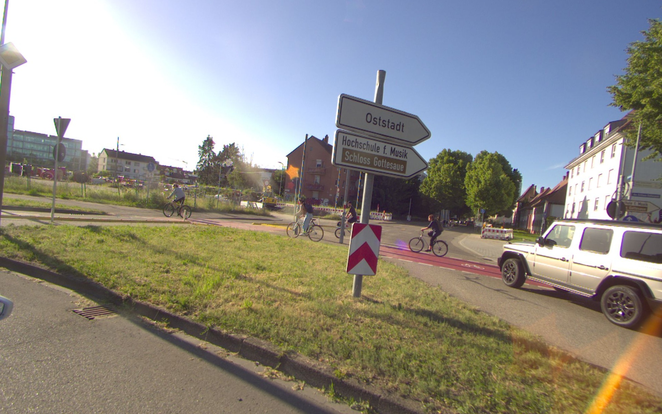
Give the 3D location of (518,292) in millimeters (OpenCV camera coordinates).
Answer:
(4706, 1843, 8601)

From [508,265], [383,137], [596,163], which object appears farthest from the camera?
[596,163]

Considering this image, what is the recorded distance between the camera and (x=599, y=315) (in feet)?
23.3

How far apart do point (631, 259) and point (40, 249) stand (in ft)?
35.8

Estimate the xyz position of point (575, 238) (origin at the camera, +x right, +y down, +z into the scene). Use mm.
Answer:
(5340, 471, 7484)

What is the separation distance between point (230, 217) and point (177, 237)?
45.7 feet

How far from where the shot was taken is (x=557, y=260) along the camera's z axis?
7857 mm

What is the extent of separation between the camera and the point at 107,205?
2075 centimetres

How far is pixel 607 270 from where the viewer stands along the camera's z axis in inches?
267

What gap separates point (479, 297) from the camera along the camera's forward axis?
740 cm

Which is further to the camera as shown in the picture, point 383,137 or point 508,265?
point 508,265

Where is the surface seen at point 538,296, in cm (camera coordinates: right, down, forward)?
(508, 190, 840)

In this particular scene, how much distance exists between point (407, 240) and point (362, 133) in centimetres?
1676

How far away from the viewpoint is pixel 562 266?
7757 millimetres

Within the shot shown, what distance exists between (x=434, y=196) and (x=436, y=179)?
3525 millimetres

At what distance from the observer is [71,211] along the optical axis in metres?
15.0

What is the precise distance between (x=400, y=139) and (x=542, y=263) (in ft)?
18.2

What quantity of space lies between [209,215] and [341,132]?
19378 millimetres

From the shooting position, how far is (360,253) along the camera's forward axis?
5.12 m

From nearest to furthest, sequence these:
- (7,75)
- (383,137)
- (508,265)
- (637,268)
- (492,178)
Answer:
1. (383,137)
2. (637,268)
3. (7,75)
4. (508,265)
5. (492,178)

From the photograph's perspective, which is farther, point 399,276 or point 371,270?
point 399,276

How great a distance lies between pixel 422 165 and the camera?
18.0ft

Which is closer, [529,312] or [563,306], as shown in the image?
[529,312]
